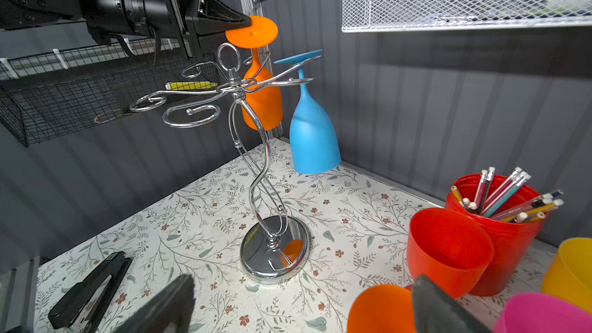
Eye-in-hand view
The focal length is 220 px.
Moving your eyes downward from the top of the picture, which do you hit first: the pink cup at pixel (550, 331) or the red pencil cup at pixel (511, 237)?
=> the red pencil cup
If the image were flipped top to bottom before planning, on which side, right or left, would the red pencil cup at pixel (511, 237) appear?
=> right
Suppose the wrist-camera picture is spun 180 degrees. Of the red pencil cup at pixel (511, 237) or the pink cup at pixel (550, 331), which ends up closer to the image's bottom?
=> the red pencil cup
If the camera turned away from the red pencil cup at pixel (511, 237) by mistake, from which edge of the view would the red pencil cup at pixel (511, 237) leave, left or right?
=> right
